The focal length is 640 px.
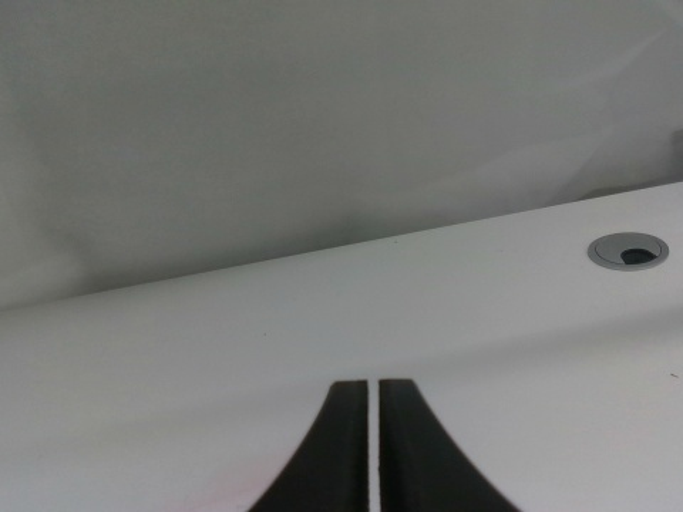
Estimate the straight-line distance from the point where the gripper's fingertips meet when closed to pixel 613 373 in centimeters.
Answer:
30.7

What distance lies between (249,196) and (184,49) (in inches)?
5.42

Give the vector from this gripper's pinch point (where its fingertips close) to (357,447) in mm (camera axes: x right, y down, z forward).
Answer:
(-6, -6, -28)

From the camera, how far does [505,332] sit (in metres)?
0.435

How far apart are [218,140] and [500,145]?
25.4cm

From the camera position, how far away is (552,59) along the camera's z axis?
0.558 meters

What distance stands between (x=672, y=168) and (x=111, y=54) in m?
0.517

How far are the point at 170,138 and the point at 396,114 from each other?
197 millimetres

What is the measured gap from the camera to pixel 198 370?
0.462 m

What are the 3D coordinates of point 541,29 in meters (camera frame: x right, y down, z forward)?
(0.168, -0.191, 0.544)

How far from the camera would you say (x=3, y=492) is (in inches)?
15.16

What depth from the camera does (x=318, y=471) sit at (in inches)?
3.31

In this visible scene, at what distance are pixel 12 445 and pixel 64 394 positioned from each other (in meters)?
0.051

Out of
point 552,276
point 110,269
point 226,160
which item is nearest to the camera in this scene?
point 552,276

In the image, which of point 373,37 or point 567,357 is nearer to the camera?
point 567,357

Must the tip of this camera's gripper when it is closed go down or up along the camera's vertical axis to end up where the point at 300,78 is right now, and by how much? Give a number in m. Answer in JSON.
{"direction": "up", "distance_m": 0.181}

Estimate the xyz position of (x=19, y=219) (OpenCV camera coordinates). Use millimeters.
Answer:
(-285, -32, 573)

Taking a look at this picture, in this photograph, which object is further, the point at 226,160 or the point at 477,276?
the point at 226,160

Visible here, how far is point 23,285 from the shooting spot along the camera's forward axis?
1.976ft

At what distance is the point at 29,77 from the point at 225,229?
20.1 cm

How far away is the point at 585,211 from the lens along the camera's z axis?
573 mm

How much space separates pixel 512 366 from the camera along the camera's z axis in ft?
1.321

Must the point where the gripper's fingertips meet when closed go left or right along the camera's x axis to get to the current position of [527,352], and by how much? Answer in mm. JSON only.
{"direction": "right", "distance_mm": 111}

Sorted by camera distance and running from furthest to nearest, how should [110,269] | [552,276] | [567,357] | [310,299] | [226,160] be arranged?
1. [110,269]
2. [226,160]
3. [310,299]
4. [552,276]
5. [567,357]

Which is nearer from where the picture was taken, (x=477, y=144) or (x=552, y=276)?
(x=552, y=276)

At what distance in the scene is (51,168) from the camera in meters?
0.554

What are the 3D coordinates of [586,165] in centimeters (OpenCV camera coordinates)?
(23.2, -8.5, 60.8)
